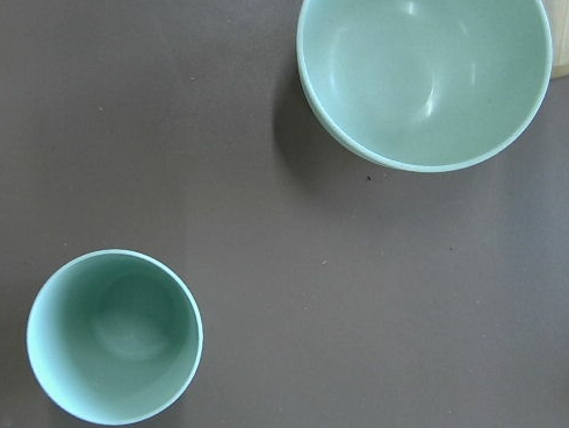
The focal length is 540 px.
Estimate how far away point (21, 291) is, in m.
0.319
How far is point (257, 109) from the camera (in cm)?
33.2
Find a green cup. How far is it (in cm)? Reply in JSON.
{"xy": [114, 337], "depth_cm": 31.7}
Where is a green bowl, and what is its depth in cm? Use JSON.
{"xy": [423, 44], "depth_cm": 32.4}
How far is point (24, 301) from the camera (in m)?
0.319
